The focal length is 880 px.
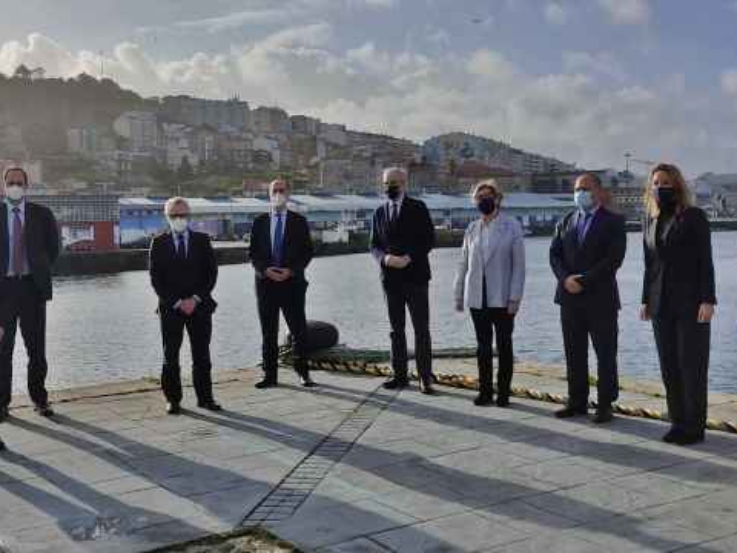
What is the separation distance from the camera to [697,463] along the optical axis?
5373mm

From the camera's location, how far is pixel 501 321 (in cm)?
723

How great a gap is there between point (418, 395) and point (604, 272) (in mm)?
2038

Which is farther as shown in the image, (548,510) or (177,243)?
(177,243)

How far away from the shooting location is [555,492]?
4807mm

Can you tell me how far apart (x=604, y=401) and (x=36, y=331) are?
4.54 meters

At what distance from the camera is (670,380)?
240 inches

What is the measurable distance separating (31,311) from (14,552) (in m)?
3.51

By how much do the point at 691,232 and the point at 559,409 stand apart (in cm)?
185

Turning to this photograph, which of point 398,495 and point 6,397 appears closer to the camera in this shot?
point 398,495

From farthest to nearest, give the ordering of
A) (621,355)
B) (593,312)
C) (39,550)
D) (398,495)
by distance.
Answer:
(621,355) > (593,312) > (398,495) > (39,550)

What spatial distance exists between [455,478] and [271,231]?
378cm

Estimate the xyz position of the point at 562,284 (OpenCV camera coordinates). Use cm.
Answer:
(148, 6, 676)

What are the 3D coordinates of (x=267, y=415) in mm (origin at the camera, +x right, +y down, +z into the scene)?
(-797, 1101, 6974)

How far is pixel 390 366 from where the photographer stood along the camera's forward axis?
30.6ft

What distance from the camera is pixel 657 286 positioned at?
6.08m

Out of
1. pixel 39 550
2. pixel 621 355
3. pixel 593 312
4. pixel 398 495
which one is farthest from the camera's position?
pixel 621 355

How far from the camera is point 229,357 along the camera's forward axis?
2340 cm

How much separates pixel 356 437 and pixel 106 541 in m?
2.36

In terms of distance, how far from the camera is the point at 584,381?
22.4ft

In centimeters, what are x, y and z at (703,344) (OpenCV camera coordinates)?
(224, 46, 598)

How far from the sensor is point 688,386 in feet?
19.6
